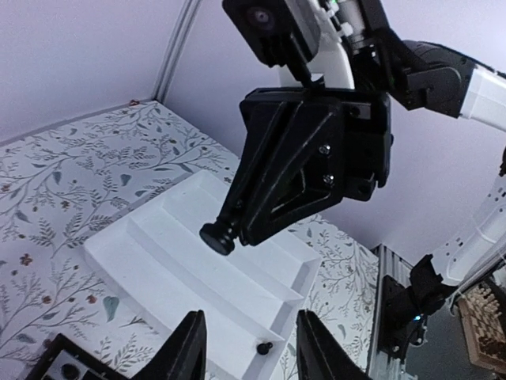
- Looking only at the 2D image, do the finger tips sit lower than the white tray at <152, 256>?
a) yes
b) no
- a
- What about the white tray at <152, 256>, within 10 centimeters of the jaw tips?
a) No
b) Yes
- a
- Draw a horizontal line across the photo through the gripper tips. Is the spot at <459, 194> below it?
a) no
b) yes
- a
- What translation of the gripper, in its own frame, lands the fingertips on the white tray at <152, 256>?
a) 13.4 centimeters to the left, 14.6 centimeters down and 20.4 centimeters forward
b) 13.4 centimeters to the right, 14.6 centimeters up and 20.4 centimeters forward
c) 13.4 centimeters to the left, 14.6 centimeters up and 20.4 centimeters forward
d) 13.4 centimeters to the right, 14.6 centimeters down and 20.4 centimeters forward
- a
